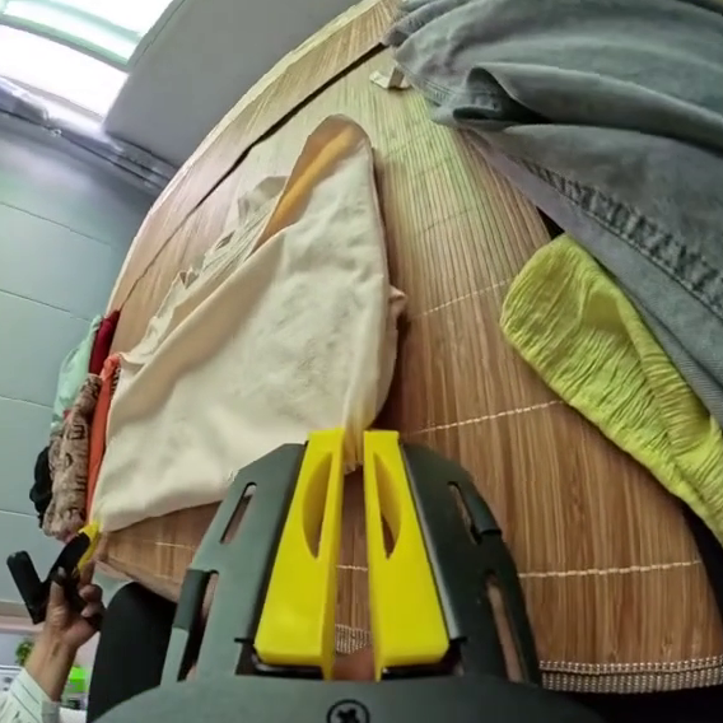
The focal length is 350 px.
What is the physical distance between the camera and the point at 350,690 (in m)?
0.038

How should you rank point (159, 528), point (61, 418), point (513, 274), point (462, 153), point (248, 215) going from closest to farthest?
point (513, 274), point (462, 153), point (159, 528), point (248, 215), point (61, 418)

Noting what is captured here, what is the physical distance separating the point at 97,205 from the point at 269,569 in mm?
2861

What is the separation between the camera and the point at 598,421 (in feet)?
0.410

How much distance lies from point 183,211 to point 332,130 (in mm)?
743

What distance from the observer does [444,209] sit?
0.249 metres

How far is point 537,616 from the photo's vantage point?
10.8cm

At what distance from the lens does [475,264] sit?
21.1cm

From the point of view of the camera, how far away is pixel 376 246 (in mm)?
238

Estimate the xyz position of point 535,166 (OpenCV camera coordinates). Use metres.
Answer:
(0.087, -0.105, 0.160)

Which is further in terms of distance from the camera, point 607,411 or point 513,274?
point 513,274

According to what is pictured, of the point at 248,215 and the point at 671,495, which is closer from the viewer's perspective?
the point at 671,495

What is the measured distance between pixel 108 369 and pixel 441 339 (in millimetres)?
825

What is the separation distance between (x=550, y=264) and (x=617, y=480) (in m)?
0.102

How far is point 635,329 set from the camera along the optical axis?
0.116m

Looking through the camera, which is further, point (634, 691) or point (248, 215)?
point (248, 215)

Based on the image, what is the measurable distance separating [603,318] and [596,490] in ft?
0.239

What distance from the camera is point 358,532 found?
182 mm

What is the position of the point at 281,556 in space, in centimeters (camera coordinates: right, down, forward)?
(-1.8, 4.2, 6.8)

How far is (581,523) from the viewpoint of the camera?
11.8 cm

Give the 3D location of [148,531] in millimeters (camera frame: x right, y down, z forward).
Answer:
(-264, 193, 349)

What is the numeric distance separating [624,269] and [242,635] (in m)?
0.176

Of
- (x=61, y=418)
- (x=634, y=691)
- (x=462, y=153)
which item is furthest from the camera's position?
(x=61, y=418)
